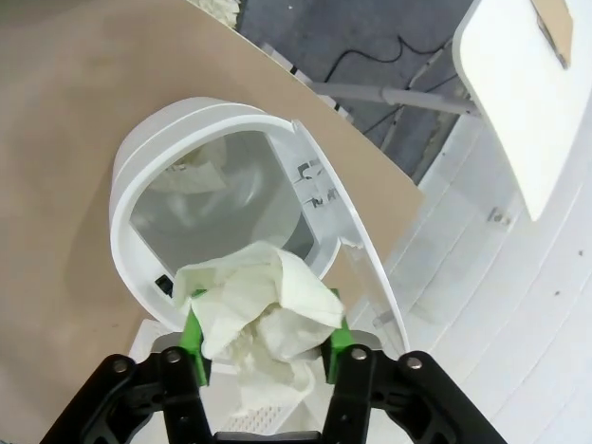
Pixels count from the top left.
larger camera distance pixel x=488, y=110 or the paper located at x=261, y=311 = Pixel x=488, y=110
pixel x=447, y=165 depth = 165 cm
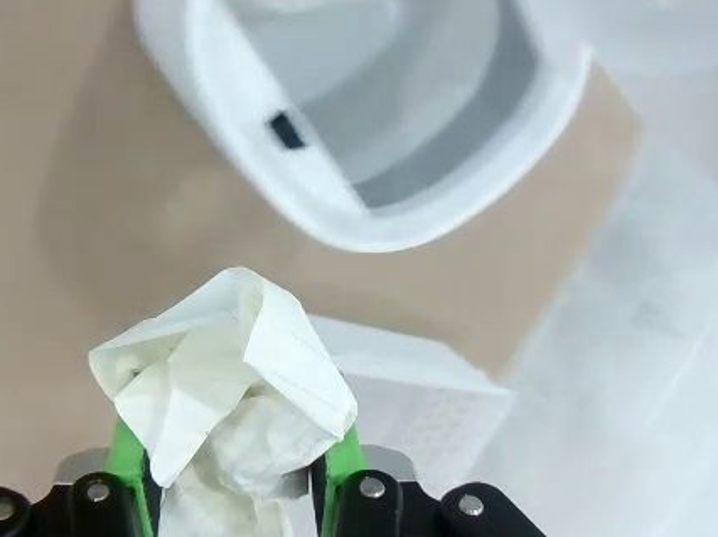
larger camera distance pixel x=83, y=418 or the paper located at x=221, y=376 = Pixel x=83, y=418
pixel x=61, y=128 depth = 26 cm
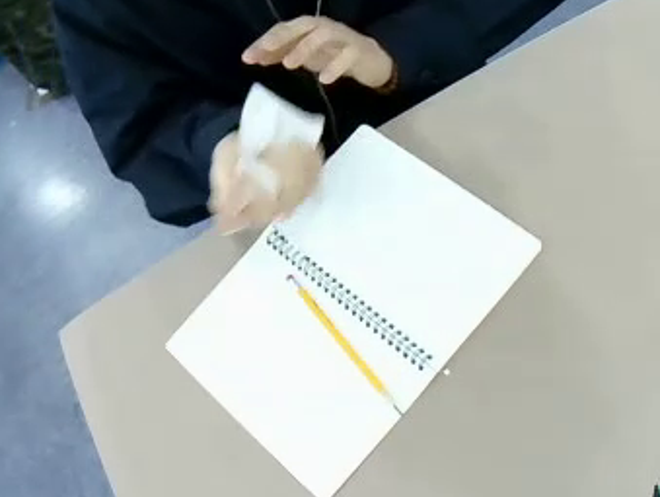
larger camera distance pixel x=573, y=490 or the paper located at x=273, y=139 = The paper located at x=273, y=139
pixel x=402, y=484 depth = 53 cm
